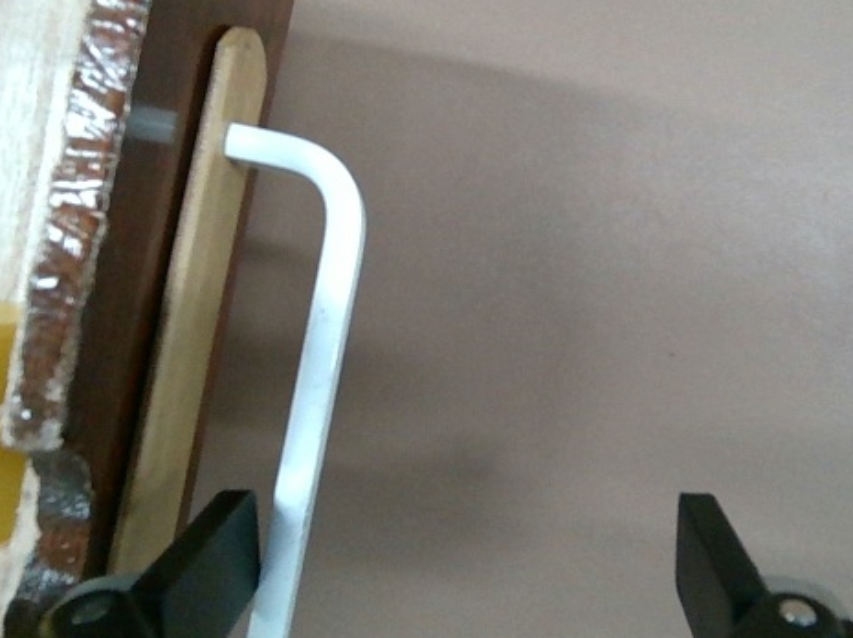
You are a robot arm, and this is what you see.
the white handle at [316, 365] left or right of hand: Left.
